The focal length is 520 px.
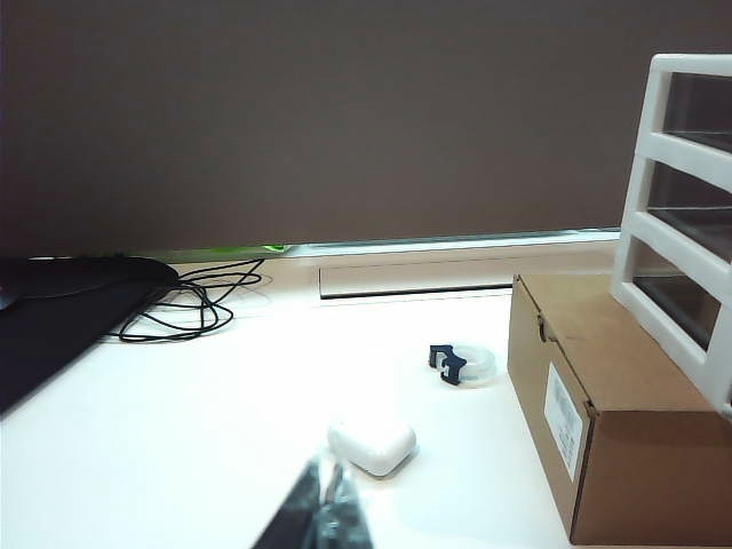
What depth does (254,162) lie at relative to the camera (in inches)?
26.04

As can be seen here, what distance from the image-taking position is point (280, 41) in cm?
60.1

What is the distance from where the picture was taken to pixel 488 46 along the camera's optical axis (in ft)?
2.017

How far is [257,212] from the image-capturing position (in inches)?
27.17

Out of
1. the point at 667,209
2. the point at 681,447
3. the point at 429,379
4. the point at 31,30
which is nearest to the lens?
the point at 681,447

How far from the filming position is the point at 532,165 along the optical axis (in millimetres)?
683

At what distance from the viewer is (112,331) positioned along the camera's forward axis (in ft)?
1.672

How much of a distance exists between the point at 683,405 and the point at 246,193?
0.557 meters

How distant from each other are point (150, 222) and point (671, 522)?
0.646 meters

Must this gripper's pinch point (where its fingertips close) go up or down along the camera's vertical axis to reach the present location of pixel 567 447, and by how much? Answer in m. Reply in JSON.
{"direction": "down", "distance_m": 0.057}

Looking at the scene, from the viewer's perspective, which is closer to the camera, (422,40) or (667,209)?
(667,209)

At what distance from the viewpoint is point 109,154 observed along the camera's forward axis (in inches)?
25.53

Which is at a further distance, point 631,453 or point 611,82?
point 611,82

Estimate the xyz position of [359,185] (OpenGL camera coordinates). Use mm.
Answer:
(-21, 118, -680)

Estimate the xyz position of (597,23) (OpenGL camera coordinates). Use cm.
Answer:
(25.9, 29.5, -61.0)

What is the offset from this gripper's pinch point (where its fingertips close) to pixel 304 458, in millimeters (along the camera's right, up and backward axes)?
(-38, -84, -254)

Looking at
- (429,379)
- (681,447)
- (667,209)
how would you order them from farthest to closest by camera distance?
(429,379)
(667,209)
(681,447)

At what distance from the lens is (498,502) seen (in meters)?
0.313

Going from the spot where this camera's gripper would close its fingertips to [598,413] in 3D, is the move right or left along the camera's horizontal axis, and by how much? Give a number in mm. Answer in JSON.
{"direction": "right", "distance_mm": 117}

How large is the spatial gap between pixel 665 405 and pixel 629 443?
0.083 feet

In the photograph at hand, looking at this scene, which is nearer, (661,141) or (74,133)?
(661,141)

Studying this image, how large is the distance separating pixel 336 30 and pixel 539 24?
0.235 m

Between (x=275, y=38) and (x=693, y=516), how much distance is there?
0.587 m

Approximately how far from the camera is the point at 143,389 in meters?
0.423

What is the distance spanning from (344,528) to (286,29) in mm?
615

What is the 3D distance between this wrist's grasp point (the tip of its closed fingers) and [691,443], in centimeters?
23.5

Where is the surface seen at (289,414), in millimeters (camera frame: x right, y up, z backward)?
(-65, -104, -391)
